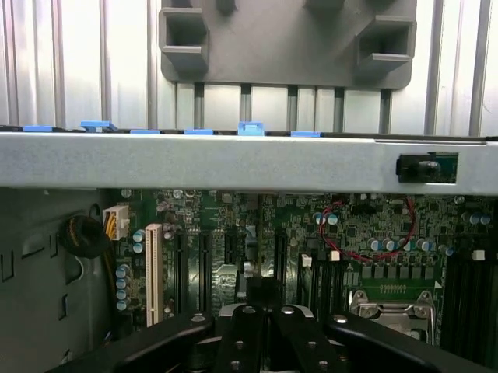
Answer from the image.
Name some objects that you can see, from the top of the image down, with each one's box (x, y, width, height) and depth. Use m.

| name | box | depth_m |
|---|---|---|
| gray plastic tray | [159, 0, 257, 89] | 0.250 |
| green computer motherboard | [115, 190, 378, 155] | 0.248 |
| red wire | [318, 196, 98, 66] | 0.247 |
| black cable bundle | [58, 215, 53, 44] | 0.192 |

